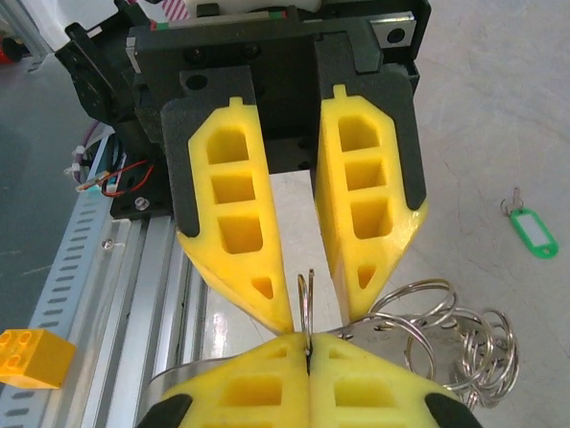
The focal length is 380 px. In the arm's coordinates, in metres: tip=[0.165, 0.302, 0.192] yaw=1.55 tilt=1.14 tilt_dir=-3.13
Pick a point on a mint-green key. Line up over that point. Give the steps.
Mint-green key: at (533, 231)
Spot straight below the gripper: below the picture
Gap right in the picture ≈ 0.171 m
Gap up in the picture ≈ 0.150 m
Picture right, in the arm's axes = (cos(yaw), sin(yaw)) = (cos(1.55), sin(1.55)) = (0.021, 1.000)
Picture up, in the arm's axes = (-sin(yaw), cos(yaw)) = (-1.000, 0.021)
Move = gap right × picture right + gap up × picture up = 0.171 × (0.021, 1.000) + 0.150 × (-1.000, 0.021) = (-0.146, 0.174) m
New position = tip + move = (0.165, 0.302) + (-0.146, 0.174) = (0.019, 0.476) m
Distance to move = √((-0.146)² + 0.174²) = 0.227 m
Lined up before the move (within 0.02 m)? 0.227 ≥ 0.02, so no
